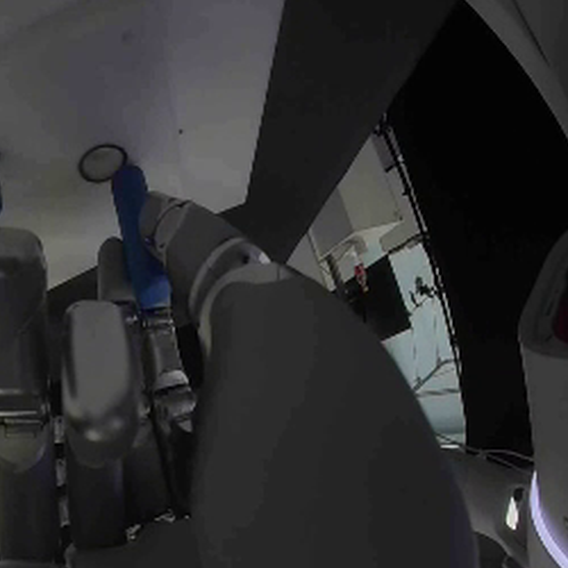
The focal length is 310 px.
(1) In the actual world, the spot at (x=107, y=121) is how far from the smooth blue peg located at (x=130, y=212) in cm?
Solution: 3.6 centimetres
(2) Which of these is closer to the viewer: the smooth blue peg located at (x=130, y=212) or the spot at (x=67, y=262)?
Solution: the smooth blue peg located at (x=130, y=212)
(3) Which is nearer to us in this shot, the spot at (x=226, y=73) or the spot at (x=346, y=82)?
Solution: the spot at (x=226, y=73)
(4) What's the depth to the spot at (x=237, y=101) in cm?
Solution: 13.1 centimetres
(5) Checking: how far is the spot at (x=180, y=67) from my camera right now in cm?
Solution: 9.8 centimetres
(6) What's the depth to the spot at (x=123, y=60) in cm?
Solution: 8.1 centimetres
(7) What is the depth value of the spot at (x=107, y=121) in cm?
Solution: 9.7 centimetres
